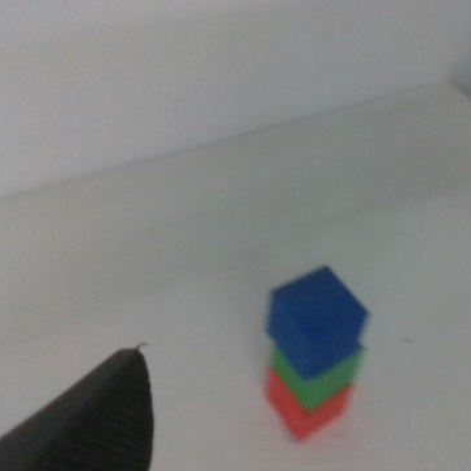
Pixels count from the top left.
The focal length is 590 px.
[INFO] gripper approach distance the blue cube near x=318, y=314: 0.26 metres
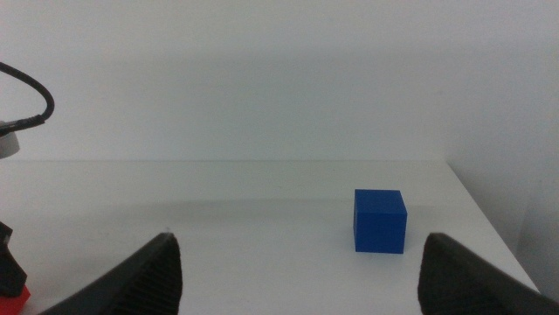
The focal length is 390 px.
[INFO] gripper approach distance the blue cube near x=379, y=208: 0.27 metres
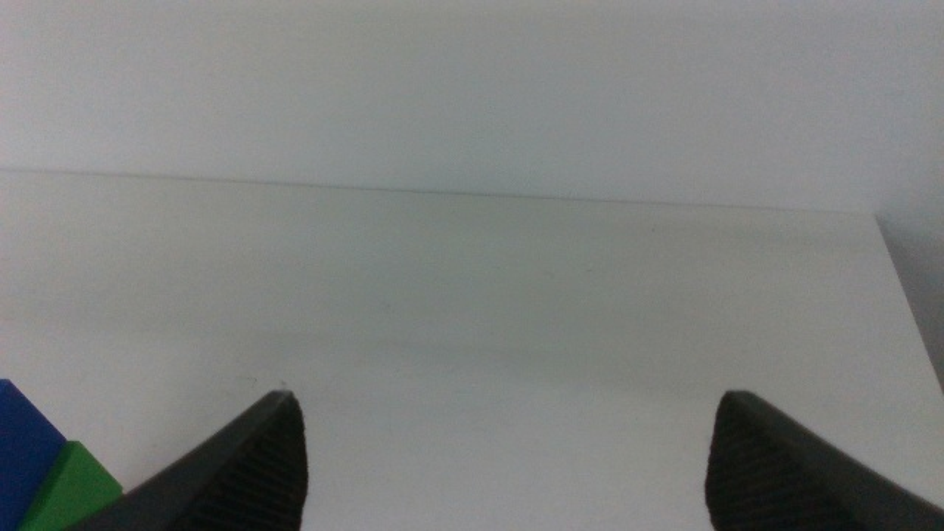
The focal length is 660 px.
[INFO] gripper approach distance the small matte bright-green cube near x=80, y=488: 0.16 metres
